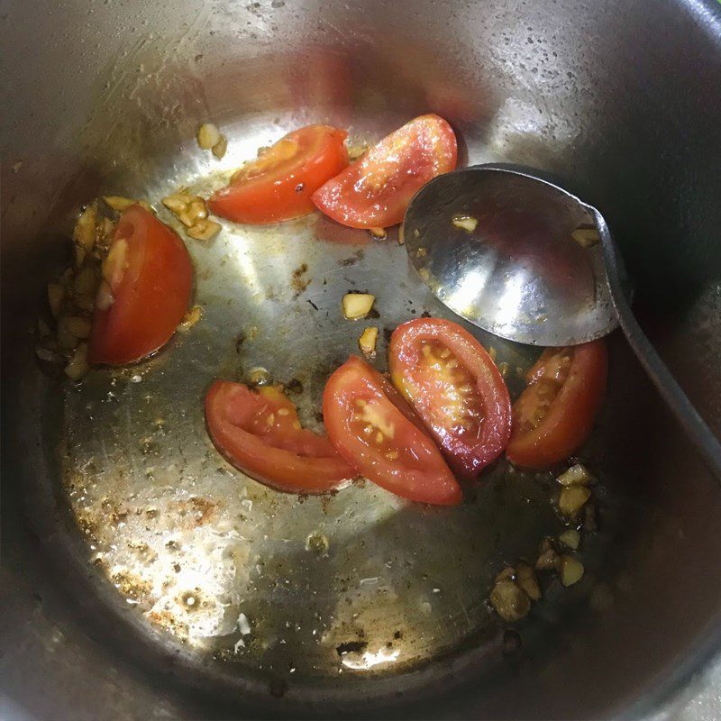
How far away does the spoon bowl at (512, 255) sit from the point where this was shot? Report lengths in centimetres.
34.3 centimetres or so.
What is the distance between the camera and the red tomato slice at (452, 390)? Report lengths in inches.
Around 13.5 inches.
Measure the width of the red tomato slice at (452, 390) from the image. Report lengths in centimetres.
Maybe 3.1 centimetres.
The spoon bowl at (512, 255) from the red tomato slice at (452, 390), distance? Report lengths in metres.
Straight line: 0.052 metres.
